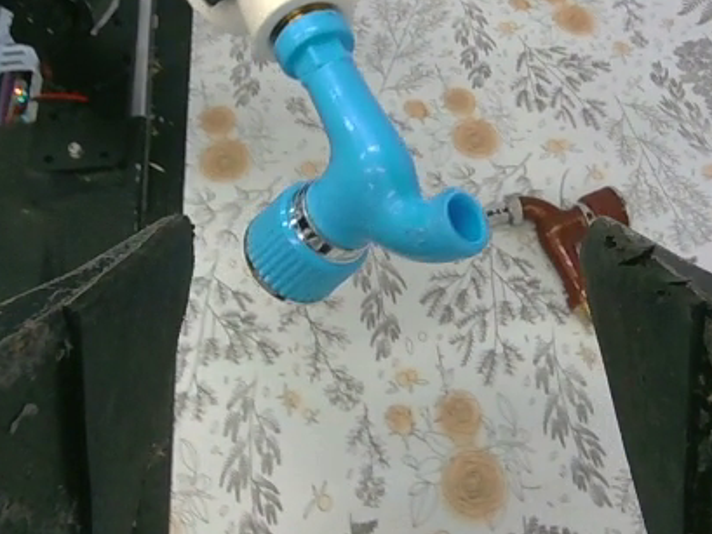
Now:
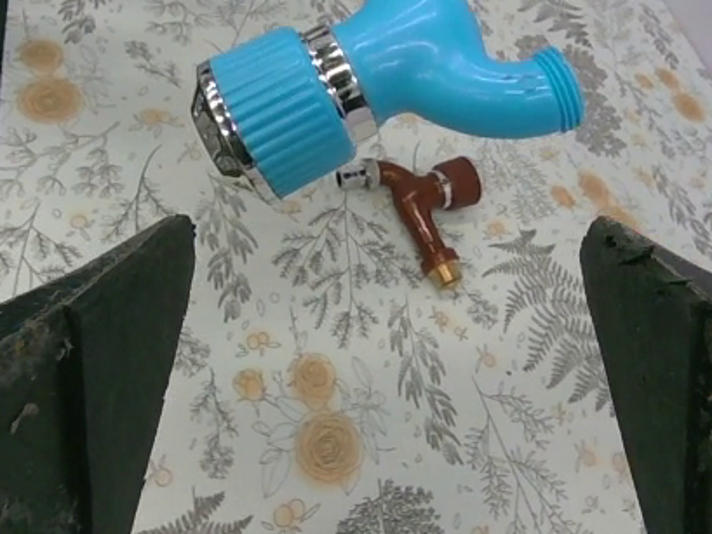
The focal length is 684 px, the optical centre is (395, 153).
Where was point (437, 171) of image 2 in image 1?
[582, 203]
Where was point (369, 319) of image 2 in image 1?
[515, 356]
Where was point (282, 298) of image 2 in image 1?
[430, 336]
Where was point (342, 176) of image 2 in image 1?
[485, 214]
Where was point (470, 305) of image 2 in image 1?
hidden
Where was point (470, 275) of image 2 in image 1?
hidden
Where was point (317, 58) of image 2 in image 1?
moved
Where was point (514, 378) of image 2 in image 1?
hidden
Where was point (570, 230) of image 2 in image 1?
out of view
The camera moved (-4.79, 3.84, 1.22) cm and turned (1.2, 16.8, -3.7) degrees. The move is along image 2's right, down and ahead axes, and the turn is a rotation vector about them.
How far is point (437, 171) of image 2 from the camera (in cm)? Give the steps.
In image 1: (582, 203)
Lens distortion: small
Without the rotation = (582, 203) rotated by (-1.2, -16.8, 3.7) degrees = (373, 221)
Shift in x = 373 - 437 = -64 px
Pixels from centre = 373 - 395 = -22 px
Depth = (focal length * move right - pixels from centre * move ahead) / shift = (684 * (-4.79) - (-22) * 1.22) / (-64) = (-3276.36 - (-26.84)) / (-64) = -3249.52 / (-64) = 50.8 cm
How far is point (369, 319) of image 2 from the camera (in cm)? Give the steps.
In image 1: (515, 356)
Lens distortion: small
Without the rotation = (515, 356) rotated by (-1.2, -16.8, 3.7) degrees = (299, 371)
Shift in x = 299 - 369 = -70 px
Pixels from centre = 299 - 395 = -96 px
Depth = (focal length * move right - pixels from centre * move ahead) / shift = (684 * (-4.79) - (-96) * 1.22) / (-70) = (-3276.36 - (-117.12)) / (-70) = -3159.24 / (-70) = 45.1 cm
